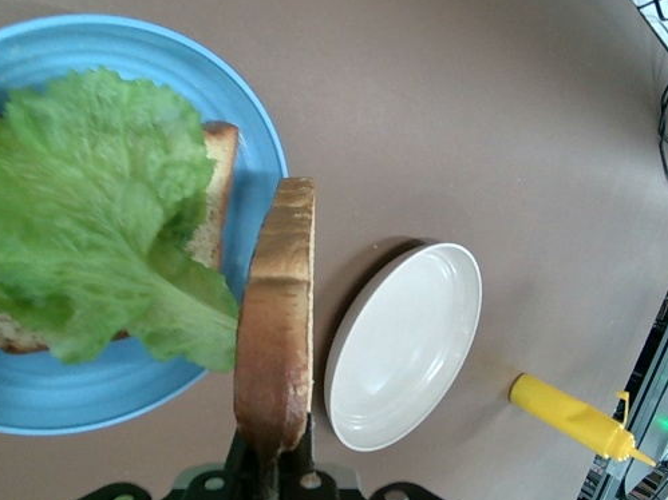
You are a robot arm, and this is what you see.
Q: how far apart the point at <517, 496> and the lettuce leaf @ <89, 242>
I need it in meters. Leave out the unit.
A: 1.000
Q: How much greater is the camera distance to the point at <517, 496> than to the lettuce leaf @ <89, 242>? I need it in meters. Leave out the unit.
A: 0.769
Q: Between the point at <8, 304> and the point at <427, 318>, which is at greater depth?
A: point at <427, 318>
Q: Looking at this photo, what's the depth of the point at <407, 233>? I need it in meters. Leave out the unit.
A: 0.443
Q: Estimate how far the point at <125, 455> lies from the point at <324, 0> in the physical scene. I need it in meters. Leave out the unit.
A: 0.302
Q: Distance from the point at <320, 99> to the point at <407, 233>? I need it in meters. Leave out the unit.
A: 0.157
